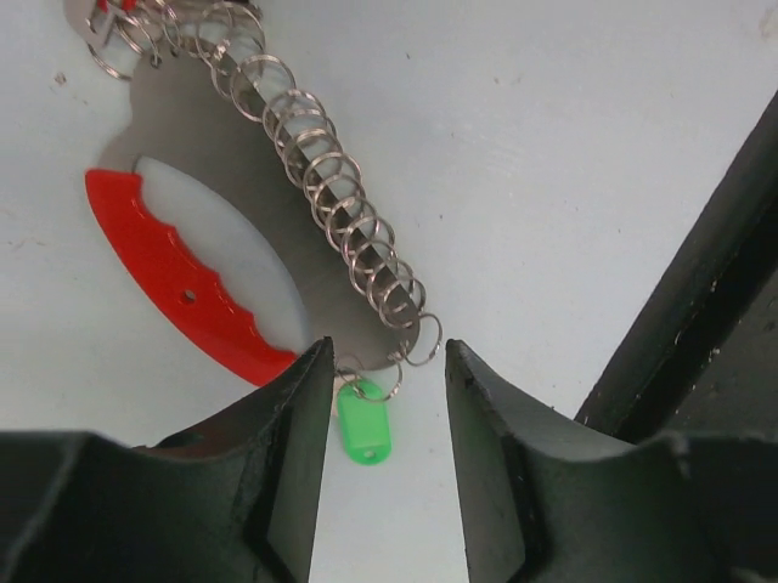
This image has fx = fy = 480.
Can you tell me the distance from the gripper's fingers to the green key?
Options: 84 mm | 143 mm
84 mm
